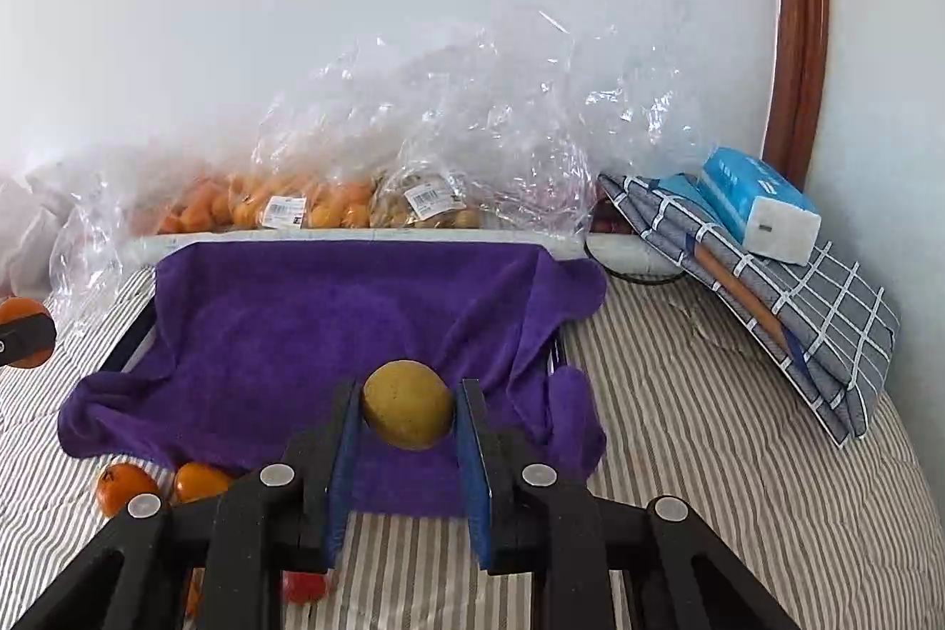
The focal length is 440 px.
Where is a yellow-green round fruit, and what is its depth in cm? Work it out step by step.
Pixel: (405, 394)
Endpoints: (376, 371), (440, 439)
Size in pixels = √((440 - 376)² + (439 - 371)²) = 93 px
Real size ≈ 2.6 cm
Depth = focal length × real size / size in pixels = 440 × 2.6 / 93 = 12.3 cm
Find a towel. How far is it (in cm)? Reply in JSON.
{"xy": [262, 327], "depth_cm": 34.5}
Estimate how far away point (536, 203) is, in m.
0.368
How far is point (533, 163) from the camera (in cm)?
38.2
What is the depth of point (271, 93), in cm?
47.5
